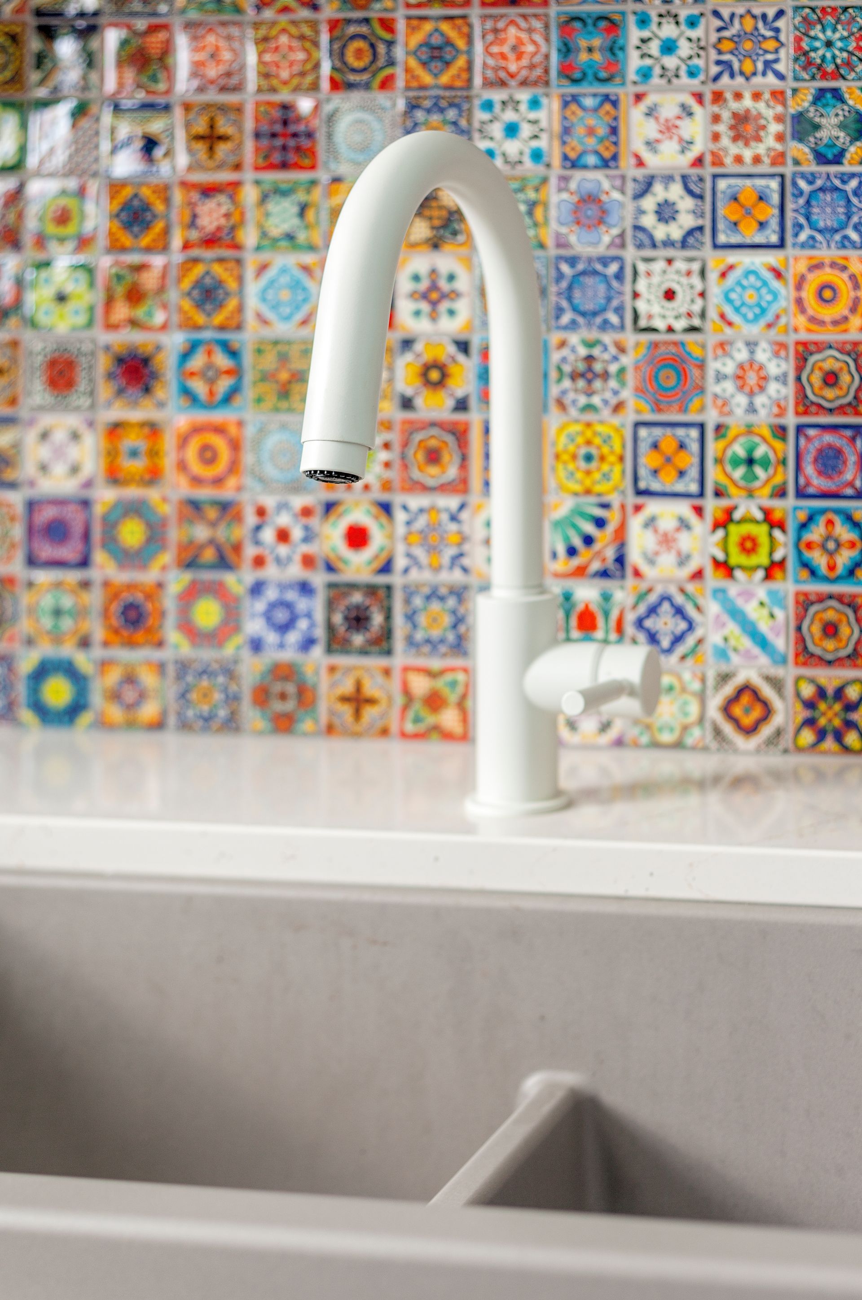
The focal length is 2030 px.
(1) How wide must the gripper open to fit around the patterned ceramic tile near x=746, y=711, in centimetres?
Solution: roughly 4.9 cm
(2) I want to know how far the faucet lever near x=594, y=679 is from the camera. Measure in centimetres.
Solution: roughly 99.5 cm
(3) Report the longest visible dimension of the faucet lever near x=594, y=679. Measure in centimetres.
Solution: roughly 6.7 cm
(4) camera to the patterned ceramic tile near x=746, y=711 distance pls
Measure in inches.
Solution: roughly 46.3 in
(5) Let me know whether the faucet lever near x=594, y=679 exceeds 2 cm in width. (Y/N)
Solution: Y
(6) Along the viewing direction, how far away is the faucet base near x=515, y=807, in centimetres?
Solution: roughly 101.3 cm
